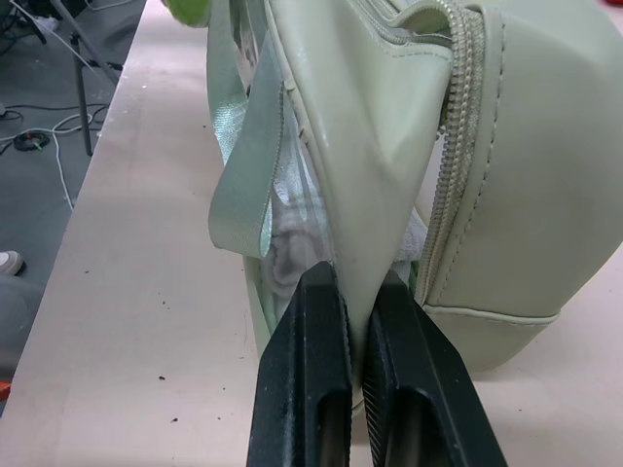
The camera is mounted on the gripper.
(1) Looking at this photo, what's the depth of the spot at pixel (487, 120) (m)?
Solution: approx. 0.07m
(2) How far away does the spot at pixel (366, 164) sit from the point where this was shot (m)?
Solution: approx. 0.07m
(3) Depth of the spot at pixel (61, 305) from the viewer (m)?
Solution: approx. 0.19m
(4) Quick one: the spot at pixel (603, 372) or the spot at pixel (487, 312), which is farther out from the camera?
Solution: the spot at pixel (603, 372)
(5) How far does the spot at pixel (407, 197) lie from the point of view of this shot (m)?
Solution: approx. 0.07m
(6) How far is the spot at pixel (351, 119) from me, looking through this camera (m)?
Solution: approx. 0.07m
(7) need distance the spot at pixel (351, 119) to the spot at pixel (603, 372)
In m, please.
Solution: approx. 0.19m
